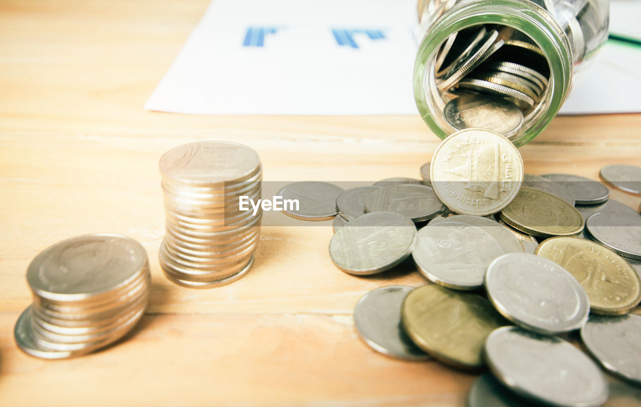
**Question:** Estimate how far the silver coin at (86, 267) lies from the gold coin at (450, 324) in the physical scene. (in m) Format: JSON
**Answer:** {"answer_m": 0.065}

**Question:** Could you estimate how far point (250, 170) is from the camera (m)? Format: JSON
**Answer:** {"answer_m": 0.110}

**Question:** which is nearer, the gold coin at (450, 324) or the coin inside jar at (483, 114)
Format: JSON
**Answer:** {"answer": "gold coin"}

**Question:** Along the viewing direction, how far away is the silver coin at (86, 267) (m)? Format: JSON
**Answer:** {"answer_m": 0.103}

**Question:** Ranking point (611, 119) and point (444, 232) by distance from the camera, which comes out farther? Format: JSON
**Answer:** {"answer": "point (611, 119)"}

